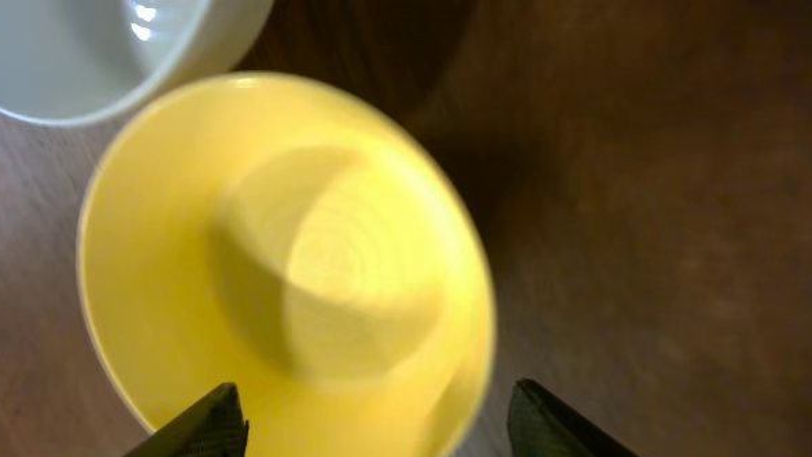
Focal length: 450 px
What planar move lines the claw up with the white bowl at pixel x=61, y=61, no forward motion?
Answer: Go 109 mm left and 63 mm up.
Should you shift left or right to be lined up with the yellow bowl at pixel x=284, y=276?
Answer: Left!
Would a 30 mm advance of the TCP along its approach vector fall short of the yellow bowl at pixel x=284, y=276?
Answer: Yes.
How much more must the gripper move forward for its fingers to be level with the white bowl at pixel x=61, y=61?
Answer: 92 mm or so.
